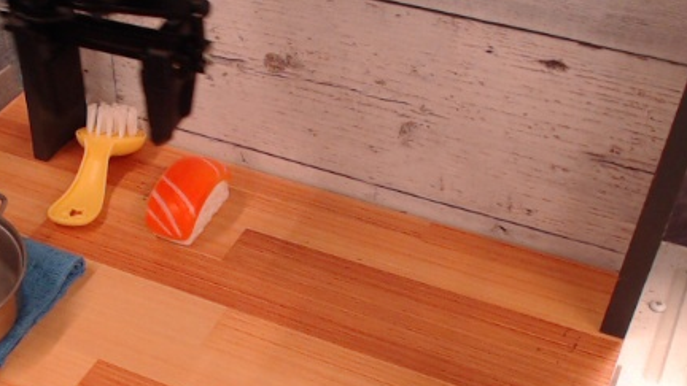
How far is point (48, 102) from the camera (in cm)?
45.3
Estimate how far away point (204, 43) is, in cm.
40.8
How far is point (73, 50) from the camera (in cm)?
45.6
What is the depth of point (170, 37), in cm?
40.2
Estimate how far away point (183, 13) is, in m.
0.39
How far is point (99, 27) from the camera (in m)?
0.42
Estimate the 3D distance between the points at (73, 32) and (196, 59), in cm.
6.0
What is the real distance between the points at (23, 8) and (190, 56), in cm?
8.1
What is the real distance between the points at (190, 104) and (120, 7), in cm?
6.3
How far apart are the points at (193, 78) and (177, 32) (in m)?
0.04
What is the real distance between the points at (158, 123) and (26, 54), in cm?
6.7
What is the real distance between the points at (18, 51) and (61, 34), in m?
0.02
